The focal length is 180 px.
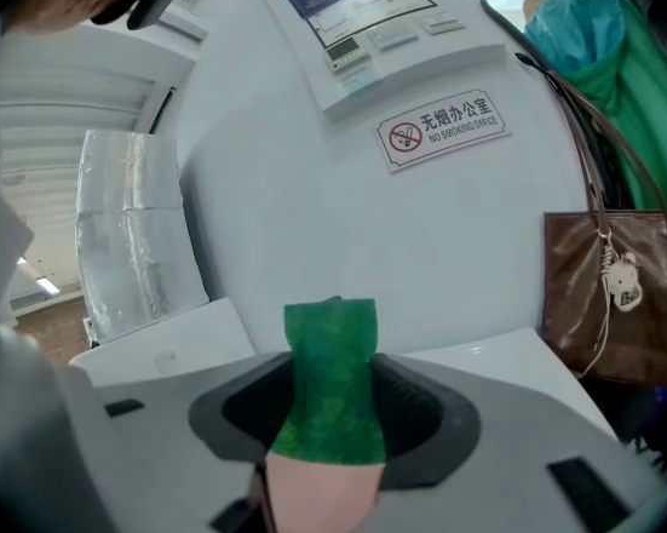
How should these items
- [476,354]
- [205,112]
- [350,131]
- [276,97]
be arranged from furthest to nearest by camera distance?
[205,112] → [276,97] → [350,131] → [476,354]

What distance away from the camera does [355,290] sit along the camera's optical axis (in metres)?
0.400

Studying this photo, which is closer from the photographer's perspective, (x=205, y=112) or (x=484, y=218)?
(x=484, y=218)

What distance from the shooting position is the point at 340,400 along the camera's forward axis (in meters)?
0.096

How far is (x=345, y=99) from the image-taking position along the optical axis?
11.74 inches

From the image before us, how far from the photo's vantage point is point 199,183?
0.595m

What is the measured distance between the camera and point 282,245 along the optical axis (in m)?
0.464

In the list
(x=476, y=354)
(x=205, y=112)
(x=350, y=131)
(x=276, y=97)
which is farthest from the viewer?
(x=205, y=112)

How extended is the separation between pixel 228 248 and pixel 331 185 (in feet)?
1.332

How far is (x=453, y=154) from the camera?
27.5cm

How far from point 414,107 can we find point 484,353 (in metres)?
0.489

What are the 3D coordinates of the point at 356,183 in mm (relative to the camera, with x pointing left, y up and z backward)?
(-49, 174, -363)

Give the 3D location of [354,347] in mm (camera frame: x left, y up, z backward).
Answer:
(-12, -47, -102)

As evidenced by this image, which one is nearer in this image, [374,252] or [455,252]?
[455,252]

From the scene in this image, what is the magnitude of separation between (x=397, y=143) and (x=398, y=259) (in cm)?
23.5

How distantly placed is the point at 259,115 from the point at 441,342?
2.500ft

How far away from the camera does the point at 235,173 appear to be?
501 mm

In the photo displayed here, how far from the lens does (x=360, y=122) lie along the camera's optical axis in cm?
33.4

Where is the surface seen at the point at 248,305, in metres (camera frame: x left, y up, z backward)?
(0.275, -0.129, -0.555)

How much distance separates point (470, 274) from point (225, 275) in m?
0.697

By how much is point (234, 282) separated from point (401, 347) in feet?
1.765

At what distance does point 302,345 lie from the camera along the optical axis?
0.345 ft
